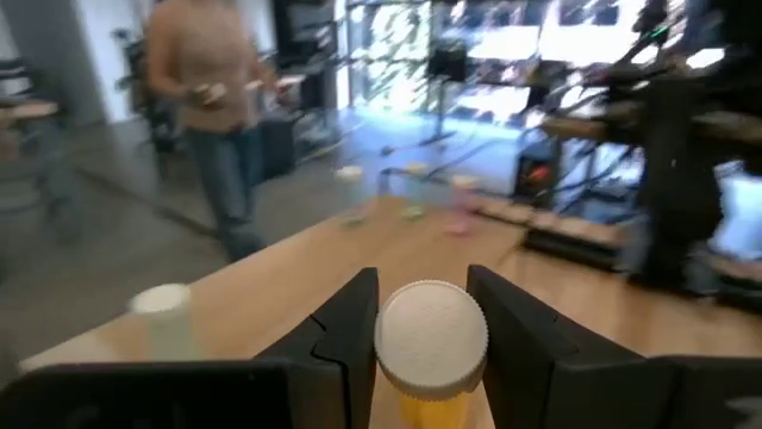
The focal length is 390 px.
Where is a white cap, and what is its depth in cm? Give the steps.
Position in the image: (432, 335)
Endpoints: (431, 280), (431, 399)
Span in the image = 399 - 280 = 119 px
Actual span ≈ 2.7 cm
Distance = focal length × actual span / span in the image = 390 × 2.7 / 119 = 8.8 cm
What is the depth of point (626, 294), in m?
0.571
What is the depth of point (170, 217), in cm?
274.5
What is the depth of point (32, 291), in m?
1.928
